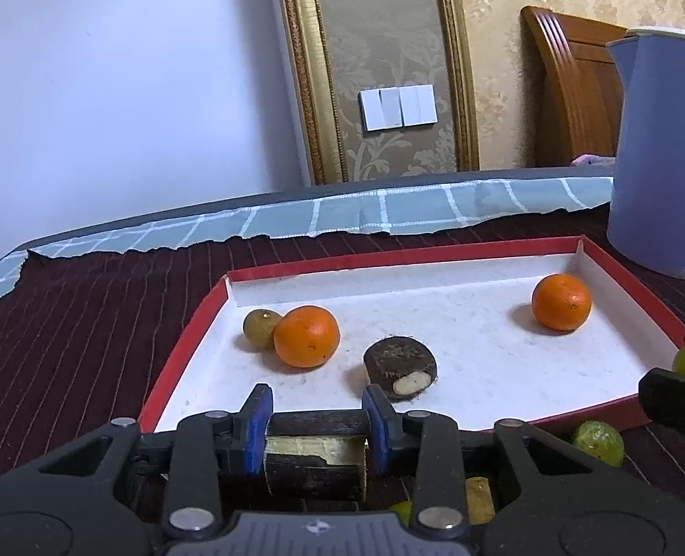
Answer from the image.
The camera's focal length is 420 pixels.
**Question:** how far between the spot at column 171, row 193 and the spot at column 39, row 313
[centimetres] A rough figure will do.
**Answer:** 57 cm

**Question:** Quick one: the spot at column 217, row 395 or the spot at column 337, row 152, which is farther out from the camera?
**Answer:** The spot at column 337, row 152

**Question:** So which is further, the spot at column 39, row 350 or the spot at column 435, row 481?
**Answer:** The spot at column 39, row 350

